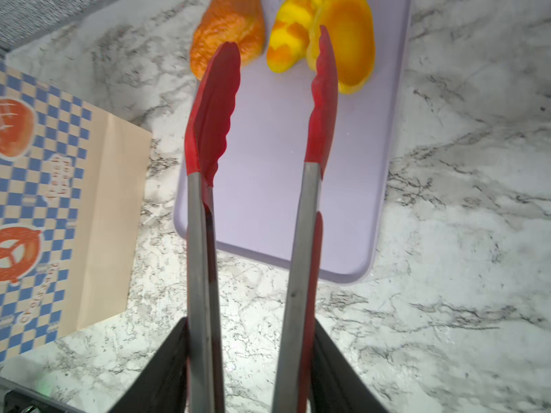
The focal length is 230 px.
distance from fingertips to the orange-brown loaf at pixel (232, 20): 33.2 cm.
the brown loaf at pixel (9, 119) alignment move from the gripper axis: Left by 23.7 cm / up by 5.3 cm.
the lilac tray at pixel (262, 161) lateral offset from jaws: Right by 1.4 cm.
